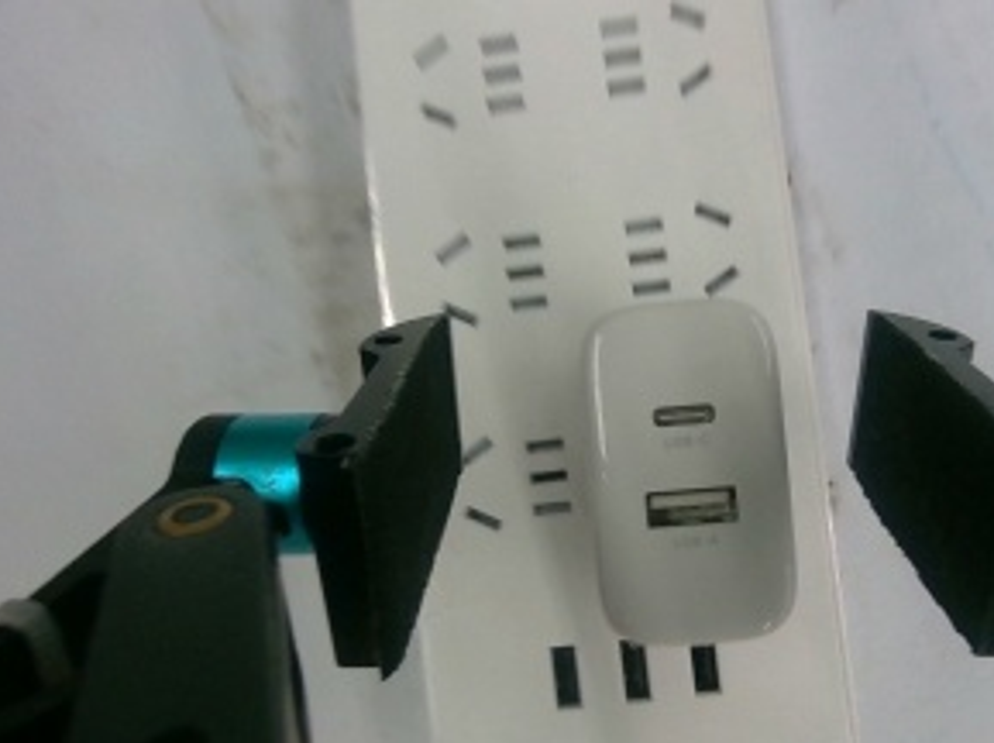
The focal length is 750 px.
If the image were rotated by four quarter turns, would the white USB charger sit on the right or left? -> Right.
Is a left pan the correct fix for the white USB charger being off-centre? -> No.
